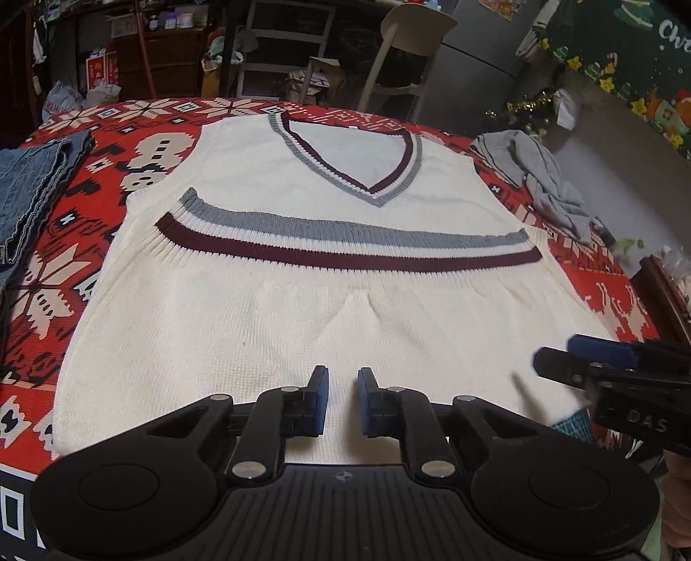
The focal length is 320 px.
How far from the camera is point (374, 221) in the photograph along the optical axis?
25.9 cm

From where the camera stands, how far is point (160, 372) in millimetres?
144

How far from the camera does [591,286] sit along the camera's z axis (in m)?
0.32

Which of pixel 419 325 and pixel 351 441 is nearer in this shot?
pixel 351 441

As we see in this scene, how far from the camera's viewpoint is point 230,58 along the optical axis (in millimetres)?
1076

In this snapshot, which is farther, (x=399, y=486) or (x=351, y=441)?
(x=351, y=441)

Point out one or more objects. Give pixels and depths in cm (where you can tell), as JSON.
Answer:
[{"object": "red patterned tablecloth", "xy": [65, 258]}, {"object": "cream knit vest", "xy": [258, 171], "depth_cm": 26.7}]

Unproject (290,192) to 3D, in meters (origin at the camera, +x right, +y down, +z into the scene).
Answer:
(-0.046, -0.092, 0.259)

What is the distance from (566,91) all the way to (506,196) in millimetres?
1211

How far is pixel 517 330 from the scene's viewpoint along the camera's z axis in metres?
0.22

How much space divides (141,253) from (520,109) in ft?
5.36

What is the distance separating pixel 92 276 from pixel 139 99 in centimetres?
165.3

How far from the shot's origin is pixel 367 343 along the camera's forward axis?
0.19m

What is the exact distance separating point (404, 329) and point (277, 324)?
0.254 feet

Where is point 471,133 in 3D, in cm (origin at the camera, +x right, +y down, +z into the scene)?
(69.4, -92.5, 149.7)

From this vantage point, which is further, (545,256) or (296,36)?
(296,36)

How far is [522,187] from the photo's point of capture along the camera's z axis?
43.7cm

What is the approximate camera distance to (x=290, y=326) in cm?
17.9
